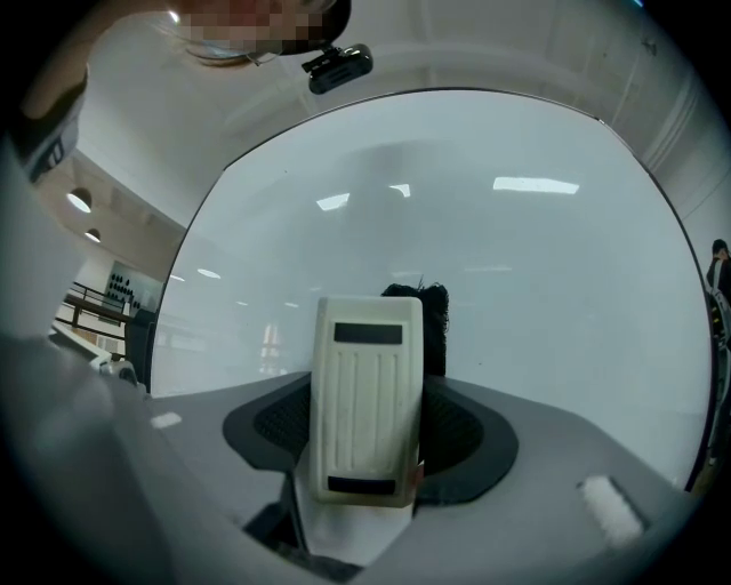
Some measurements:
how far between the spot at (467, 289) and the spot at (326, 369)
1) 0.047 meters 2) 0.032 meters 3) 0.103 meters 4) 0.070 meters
3
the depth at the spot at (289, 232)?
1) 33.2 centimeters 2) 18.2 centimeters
2
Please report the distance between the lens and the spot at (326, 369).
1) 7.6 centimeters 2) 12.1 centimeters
1
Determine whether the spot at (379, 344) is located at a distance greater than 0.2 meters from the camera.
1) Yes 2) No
2
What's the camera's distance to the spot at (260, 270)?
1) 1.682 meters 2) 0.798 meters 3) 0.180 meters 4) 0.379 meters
3
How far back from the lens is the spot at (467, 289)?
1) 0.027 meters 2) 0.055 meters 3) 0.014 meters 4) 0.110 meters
4
